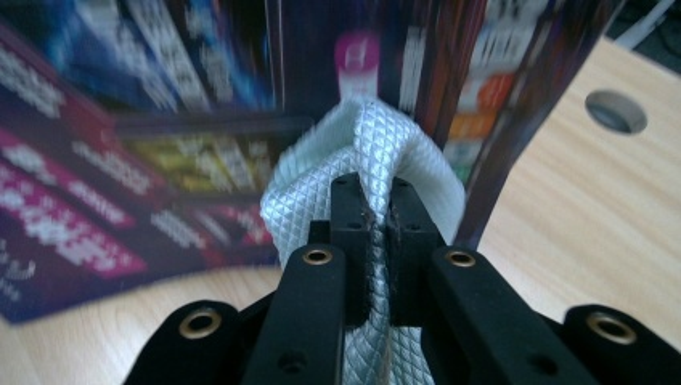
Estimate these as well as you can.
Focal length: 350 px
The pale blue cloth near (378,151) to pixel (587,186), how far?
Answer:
about 9.5 inches
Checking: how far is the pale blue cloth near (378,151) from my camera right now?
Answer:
about 3.4 inches
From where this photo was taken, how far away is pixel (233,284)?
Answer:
about 8.3 inches
